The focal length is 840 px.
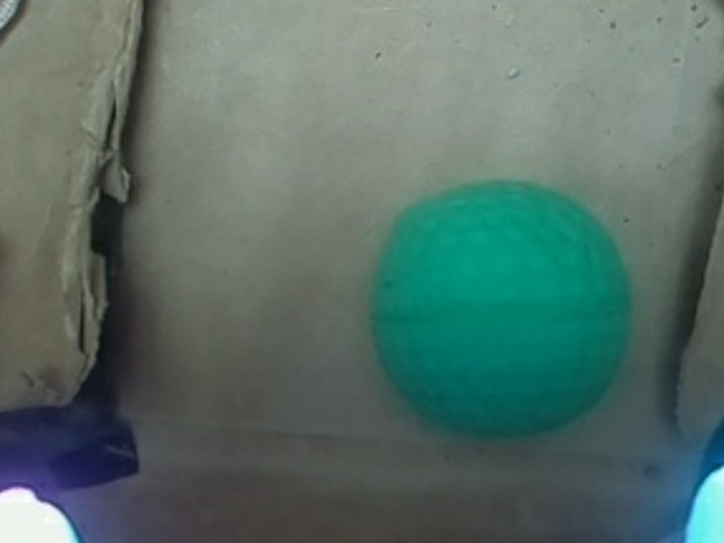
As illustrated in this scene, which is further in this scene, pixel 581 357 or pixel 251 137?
pixel 251 137

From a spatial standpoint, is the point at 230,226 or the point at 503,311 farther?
the point at 230,226

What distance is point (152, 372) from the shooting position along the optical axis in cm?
14.6

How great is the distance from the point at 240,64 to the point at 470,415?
67 mm

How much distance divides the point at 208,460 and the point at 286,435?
15 millimetres

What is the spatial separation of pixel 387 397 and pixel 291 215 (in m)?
0.036

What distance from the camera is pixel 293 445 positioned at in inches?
5.85

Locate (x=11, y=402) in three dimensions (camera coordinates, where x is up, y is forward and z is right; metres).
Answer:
(-0.021, 0.133, -0.056)

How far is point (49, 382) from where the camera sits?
127 millimetres

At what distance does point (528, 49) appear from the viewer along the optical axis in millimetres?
137

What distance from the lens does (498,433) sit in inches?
4.79

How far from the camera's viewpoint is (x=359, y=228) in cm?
14.2

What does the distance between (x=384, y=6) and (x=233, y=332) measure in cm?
6.1

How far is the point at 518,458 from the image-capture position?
0.150 metres

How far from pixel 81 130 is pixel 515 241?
7.0 cm

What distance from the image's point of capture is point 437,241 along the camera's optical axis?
4.66 inches

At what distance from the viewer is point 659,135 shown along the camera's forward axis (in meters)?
0.139

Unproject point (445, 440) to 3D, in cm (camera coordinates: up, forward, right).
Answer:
(-3.0, 14.9, 1.5)

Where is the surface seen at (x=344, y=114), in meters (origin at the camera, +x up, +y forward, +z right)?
(0.026, 0.138, -0.003)

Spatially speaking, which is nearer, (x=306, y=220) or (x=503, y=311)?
(x=503, y=311)

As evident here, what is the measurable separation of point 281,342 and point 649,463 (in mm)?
68
